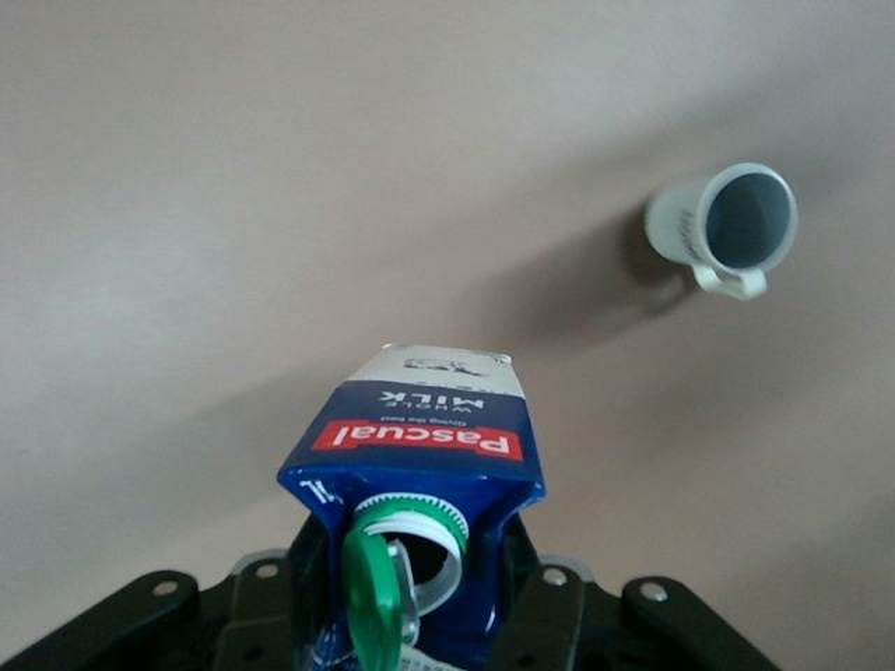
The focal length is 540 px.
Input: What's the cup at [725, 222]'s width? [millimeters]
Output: 104 millimeters
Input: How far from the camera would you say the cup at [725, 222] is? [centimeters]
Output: 49.5 centimeters
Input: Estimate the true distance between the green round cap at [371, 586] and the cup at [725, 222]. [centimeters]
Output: 49.0 centimeters
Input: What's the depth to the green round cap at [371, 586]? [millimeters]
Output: 120 millimeters
